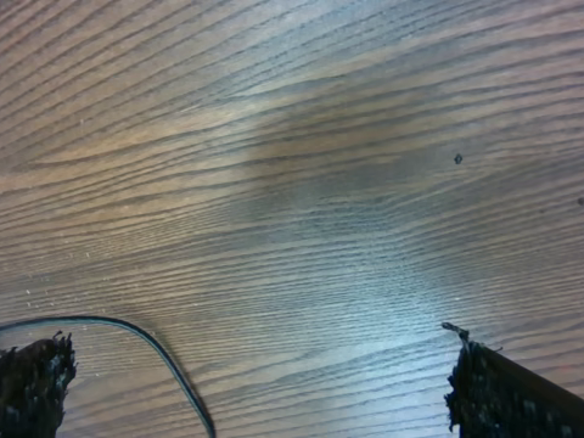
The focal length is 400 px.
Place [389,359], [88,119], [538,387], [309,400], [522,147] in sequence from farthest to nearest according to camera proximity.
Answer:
[309,400]
[389,359]
[88,119]
[522,147]
[538,387]

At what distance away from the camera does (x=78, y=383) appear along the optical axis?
0.972 feet

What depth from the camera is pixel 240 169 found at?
0.22 m

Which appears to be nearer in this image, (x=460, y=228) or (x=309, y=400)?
(x=460, y=228)

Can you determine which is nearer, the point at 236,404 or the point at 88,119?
the point at 88,119

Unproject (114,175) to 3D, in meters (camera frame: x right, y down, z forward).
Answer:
(-0.107, -0.026, 0.231)

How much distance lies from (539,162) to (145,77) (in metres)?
0.21

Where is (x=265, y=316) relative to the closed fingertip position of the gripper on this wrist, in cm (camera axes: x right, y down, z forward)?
(-1.0, 2.8, 15.6)

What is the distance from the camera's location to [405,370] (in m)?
0.25

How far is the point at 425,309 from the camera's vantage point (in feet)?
0.77

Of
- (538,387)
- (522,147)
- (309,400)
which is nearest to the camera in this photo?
(538,387)

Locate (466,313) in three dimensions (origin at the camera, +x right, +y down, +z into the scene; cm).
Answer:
(9.9, 5.4, 23.1)

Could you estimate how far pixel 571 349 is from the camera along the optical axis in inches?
9.07

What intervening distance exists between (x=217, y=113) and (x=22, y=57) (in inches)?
4.69

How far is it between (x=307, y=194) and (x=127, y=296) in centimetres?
14.3

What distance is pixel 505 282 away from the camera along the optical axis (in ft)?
0.73

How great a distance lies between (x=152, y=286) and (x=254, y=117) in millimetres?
131

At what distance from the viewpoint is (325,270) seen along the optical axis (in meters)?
0.23

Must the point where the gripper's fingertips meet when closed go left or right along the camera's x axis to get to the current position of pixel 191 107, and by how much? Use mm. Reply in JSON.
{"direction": "left", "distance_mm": 48}

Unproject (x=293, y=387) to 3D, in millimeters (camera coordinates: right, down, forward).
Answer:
(1, 114, 267)

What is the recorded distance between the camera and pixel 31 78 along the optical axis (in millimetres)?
217

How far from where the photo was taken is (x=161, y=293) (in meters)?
0.26

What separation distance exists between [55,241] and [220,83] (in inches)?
6.17

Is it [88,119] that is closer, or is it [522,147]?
[522,147]

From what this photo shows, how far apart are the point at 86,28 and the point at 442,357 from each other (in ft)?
0.91

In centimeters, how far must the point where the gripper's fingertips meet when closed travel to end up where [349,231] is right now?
13.8

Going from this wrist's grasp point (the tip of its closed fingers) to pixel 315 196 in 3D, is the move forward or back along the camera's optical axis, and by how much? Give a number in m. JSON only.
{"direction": "forward", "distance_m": 0.125}
